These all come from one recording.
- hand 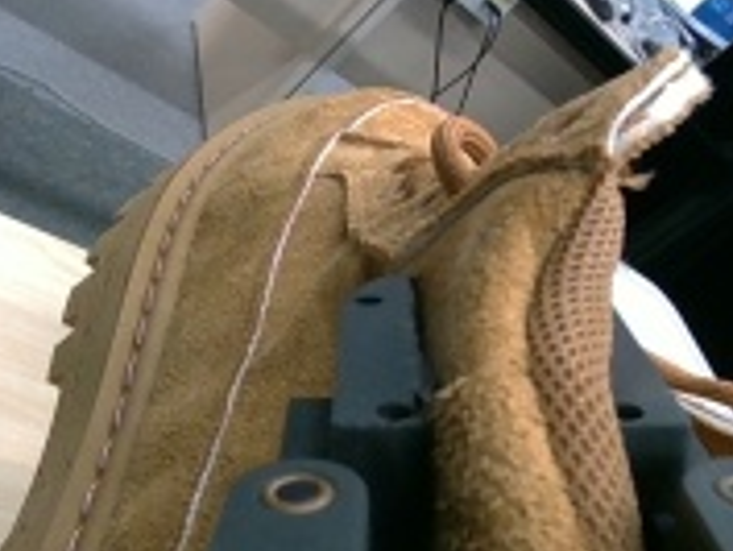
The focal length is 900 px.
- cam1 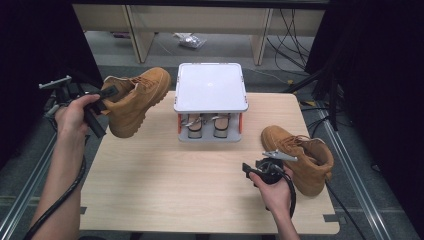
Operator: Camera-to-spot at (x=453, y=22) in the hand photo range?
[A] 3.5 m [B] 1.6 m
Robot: B
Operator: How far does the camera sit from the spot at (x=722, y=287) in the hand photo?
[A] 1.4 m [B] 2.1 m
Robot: A
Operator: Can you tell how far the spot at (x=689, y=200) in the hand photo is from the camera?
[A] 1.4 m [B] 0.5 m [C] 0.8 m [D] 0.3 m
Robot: A
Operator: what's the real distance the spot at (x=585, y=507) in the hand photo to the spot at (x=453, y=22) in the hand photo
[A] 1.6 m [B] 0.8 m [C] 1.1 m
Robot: A
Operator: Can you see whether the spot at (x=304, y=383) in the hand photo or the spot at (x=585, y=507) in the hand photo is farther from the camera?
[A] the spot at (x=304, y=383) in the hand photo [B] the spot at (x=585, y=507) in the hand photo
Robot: A
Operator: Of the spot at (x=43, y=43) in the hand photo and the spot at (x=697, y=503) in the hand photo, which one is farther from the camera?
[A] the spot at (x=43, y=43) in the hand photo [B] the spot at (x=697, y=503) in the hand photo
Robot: A
